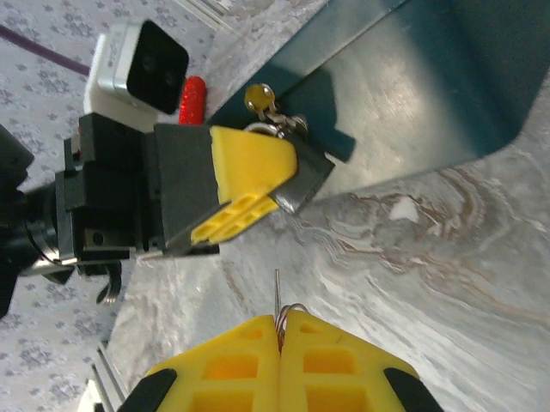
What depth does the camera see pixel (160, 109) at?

19.8 cm.

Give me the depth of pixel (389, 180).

14.9 cm.

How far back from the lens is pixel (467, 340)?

17.7 cm.

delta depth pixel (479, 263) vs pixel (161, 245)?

2.6 cm.

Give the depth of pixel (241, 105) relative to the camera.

17.3 cm.

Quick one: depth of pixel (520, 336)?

16.1 cm.

